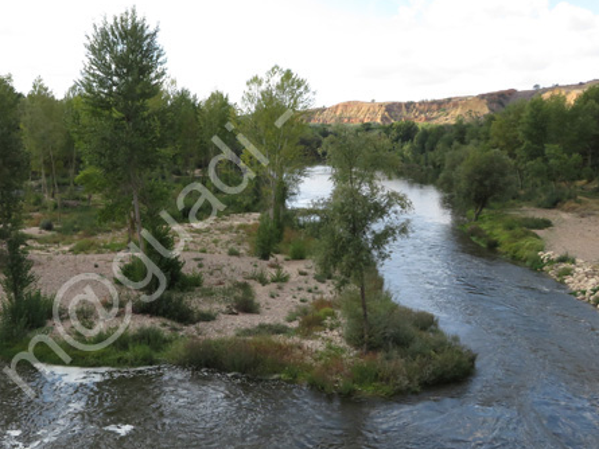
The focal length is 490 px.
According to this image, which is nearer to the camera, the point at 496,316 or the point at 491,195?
the point at 496,316

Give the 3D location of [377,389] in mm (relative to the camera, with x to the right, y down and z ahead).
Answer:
(2284, 5038, 16059)

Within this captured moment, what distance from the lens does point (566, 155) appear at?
7016 centimetres

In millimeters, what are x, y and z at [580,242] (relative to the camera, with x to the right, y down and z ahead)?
(21753, 1289, 43084)

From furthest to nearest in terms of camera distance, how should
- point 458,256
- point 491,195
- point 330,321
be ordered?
1. point 491,195
2. point 458,256
3. point 330,321

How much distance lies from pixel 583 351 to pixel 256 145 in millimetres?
26252

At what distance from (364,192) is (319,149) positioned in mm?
2165

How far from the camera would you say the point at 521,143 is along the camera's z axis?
7878 centimetres

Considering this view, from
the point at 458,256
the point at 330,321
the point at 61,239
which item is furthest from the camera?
the point at 458,256

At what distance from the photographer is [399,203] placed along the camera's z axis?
1616cm

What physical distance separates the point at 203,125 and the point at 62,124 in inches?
1043

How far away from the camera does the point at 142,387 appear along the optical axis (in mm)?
14924

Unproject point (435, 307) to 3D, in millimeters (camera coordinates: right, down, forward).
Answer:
(6365, 3935, 25438)

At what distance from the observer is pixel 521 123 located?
74200 mm

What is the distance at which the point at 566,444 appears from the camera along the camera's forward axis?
14234 millimetres

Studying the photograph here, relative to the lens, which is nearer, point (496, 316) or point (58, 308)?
point (58, 308)

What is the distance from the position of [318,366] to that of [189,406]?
4.59 meters

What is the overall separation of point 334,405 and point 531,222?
136 feet

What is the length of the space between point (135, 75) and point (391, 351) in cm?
1509

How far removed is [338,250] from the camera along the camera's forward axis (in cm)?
1619

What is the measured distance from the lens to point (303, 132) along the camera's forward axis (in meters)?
39.5

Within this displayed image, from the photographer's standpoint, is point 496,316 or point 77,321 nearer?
point 77,321

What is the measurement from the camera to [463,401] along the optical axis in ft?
52.9
